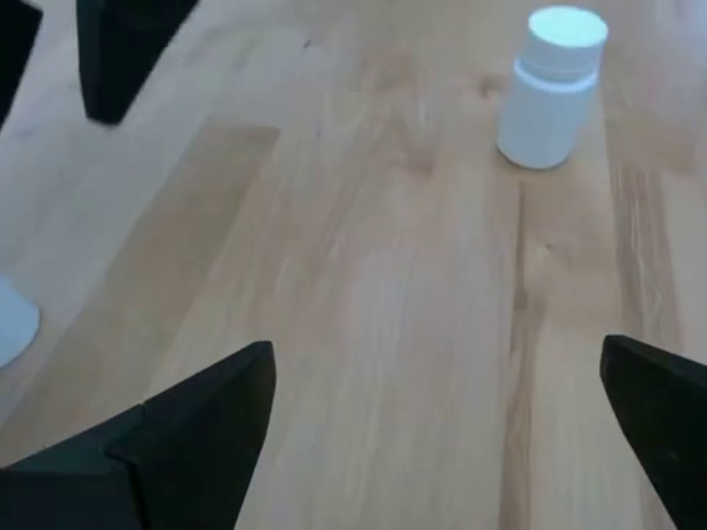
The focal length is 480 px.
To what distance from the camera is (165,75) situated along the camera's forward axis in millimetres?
326

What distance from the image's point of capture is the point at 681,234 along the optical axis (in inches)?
8.68

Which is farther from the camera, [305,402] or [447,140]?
[447,140]

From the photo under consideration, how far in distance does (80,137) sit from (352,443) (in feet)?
0.798

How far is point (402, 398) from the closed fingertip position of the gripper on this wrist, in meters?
0.082

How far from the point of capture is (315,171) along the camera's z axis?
0.262m

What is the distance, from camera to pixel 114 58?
0.173 m

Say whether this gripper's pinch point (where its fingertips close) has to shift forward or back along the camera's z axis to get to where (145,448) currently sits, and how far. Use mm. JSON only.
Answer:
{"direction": "back", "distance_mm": 45}

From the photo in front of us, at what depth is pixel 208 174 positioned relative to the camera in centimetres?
26.7

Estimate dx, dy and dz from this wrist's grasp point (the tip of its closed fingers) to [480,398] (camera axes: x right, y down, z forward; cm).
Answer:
(3.1, 3.1, 7.3)

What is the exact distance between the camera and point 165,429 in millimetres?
68

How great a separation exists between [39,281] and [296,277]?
0.120 metres

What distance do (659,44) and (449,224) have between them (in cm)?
23.1

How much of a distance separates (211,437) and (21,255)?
21.5cm

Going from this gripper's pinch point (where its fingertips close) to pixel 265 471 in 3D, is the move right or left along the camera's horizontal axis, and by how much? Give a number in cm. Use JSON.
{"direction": "left", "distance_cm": 5.0}

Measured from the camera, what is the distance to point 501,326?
199 millimetres

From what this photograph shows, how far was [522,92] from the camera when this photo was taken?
0.226 meters

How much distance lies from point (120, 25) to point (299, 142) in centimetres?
11.9

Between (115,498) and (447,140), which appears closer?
(115,498)

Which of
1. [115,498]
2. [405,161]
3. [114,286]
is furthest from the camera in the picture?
[405,161]

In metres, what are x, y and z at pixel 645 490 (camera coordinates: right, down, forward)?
(0.102, 0.079, 0.156)

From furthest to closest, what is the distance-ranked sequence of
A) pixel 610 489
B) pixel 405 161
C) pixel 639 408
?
1. pixel 405 161
2. pixel 610 489
3. pixel 639 408

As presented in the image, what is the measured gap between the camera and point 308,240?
0.768 feet

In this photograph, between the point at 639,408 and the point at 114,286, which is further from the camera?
the point at 114,286

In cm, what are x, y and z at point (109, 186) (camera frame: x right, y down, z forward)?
(-13.0, -4.2, 26.6)

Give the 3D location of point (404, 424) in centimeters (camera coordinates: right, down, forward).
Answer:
(1.9, 6.0, 17.7)

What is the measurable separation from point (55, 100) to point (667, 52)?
0.408m
